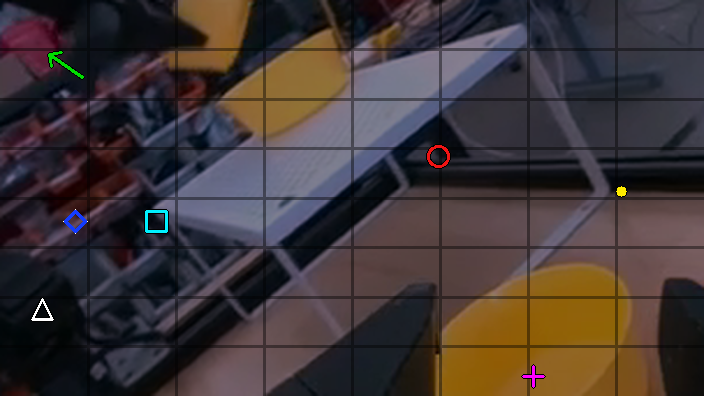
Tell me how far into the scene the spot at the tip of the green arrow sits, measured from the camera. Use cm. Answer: 232.5
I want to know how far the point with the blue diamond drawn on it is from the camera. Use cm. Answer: 239.1
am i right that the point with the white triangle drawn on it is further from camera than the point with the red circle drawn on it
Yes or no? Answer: No
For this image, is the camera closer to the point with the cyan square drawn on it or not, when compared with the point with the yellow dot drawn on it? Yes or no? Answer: No
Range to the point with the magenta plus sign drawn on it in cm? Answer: 38.0
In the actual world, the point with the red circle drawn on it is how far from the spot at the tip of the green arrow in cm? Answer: 181.7
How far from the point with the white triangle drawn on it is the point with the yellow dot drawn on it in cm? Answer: 48.5
